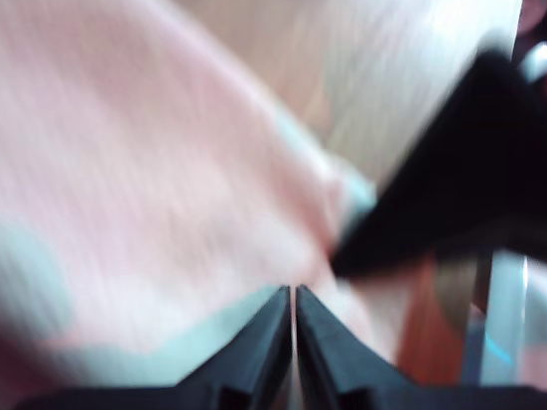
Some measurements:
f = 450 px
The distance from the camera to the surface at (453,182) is 13.3 cm.
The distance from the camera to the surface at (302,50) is 21.1 cm.
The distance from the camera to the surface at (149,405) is 5.6 cm.
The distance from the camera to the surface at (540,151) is 11.7 cm.
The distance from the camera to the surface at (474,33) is 31.3 cm.
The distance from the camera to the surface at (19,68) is 13.5 cm.
